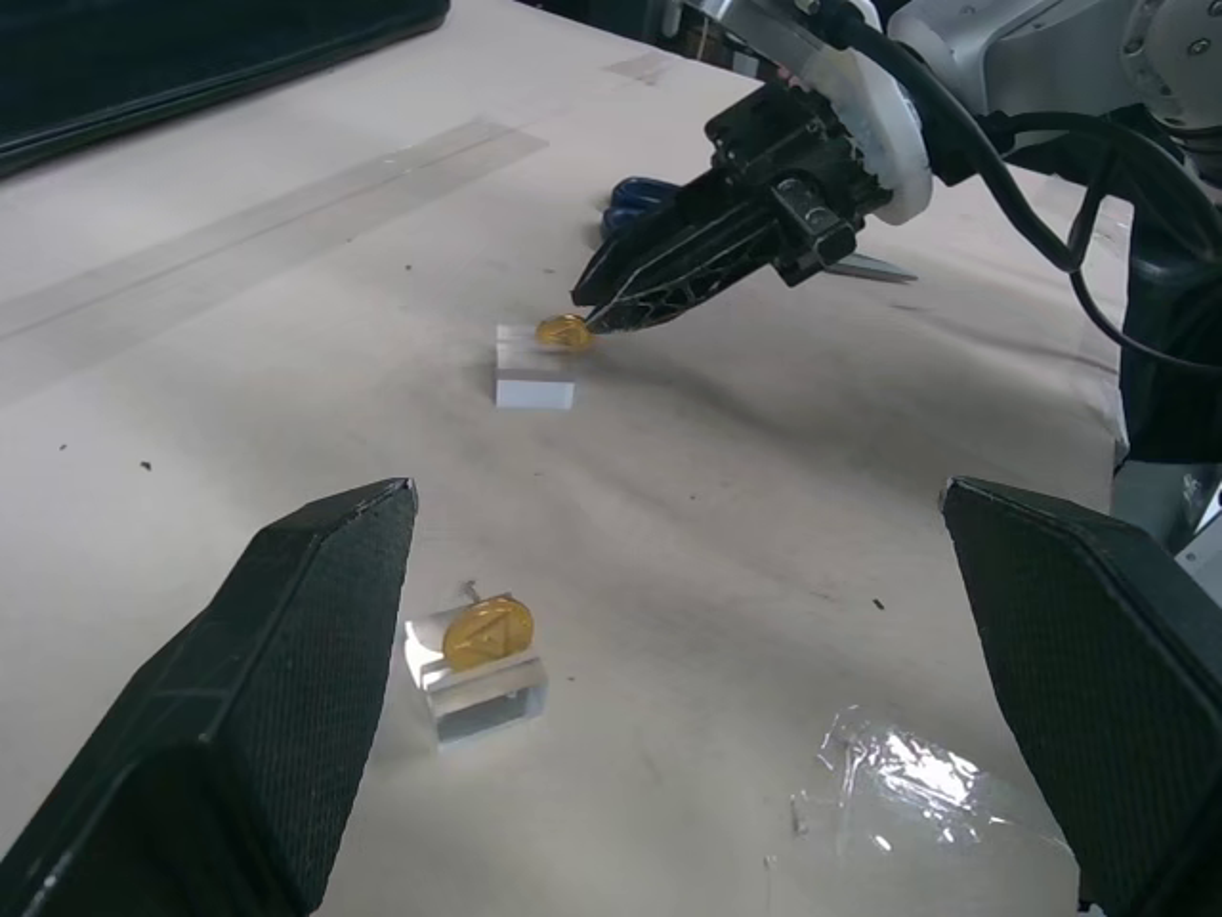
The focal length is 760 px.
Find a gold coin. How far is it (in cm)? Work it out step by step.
Pixel: (493, 629)
Endpoints: (443, 645), (531, 616)
Size in the image = √((531 − 443)² + (645 − 616)²) = 93 px
Real size ≈ 2.4 cm
Depth = focal length × real size / size in the image = 760 × 2.4 / 93 = 19.6 cm
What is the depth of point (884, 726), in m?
0.212
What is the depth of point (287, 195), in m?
0.382
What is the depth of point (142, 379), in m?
0.271
